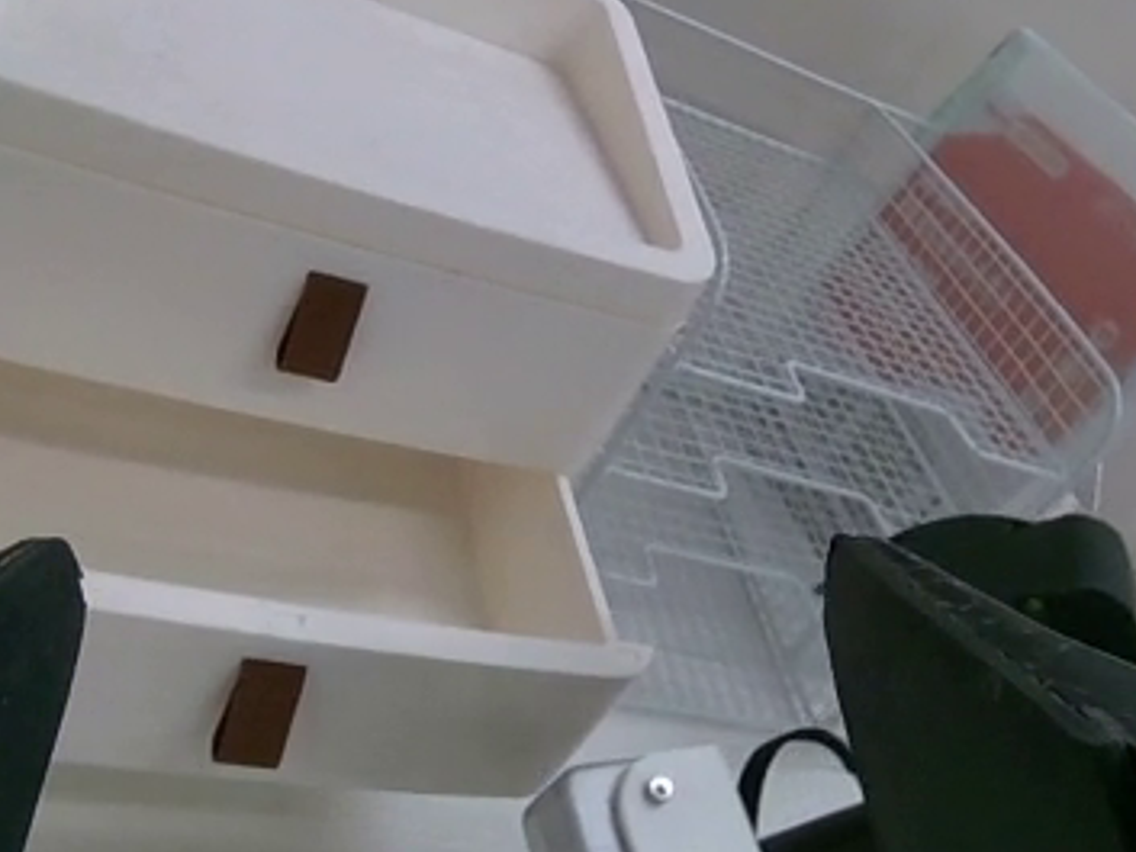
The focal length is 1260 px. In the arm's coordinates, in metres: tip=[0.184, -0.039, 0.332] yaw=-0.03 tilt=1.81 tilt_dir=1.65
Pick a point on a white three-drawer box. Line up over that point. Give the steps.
White three-drawer box: pixel (259, 152)
Where the gripper would land: below the picture
Error right in the picture ≈ -0.035 m
Error up in the picture ≈ 0.231 m
Picture right, in the arm's axes = (cos(yaw), sin(yaw)) = (cos(-0.03), sin(-0.03)) = (1.000, -0.030)
Picture up, in the arm's axes = (-sin(yaw), cos(yaw)) = (0.030, 1.000)
Move = error right · picture right + error up · picture up = -0.035 · (1.000, -0.030) + 0.231 · (0.030, 1.000) = (-0.028, 0.232) m
New position = tip + move = (0.184, -0.039) + (-0.028, 0.232) = (0.156, 0.193) m
Length of the move = √((-0.028)² + 0.232²) = 0.234 m
Lined up before the move (within 0.02 m)? 0.234 ≥ 0.02, so no
